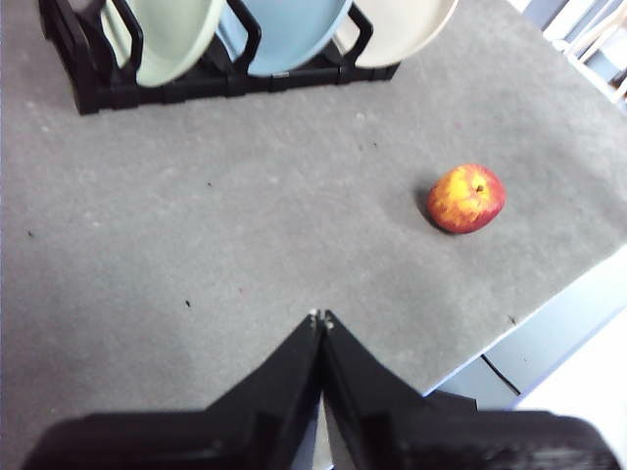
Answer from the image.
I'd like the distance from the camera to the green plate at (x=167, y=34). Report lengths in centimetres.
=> The camera is 42.1 centimetres from the green plate at (x=167, y=34).
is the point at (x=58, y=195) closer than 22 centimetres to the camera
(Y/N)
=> N
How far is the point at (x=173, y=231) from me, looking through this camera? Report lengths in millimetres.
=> Roughly 372 millimetres.
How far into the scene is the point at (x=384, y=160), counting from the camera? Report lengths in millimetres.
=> Roughly 523 millimetres.
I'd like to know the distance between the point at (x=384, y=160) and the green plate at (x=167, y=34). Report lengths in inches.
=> Just about 10.3 inches.
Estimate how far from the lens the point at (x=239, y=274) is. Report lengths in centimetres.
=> Roughly 37.2 centimetres from the viewpoint.
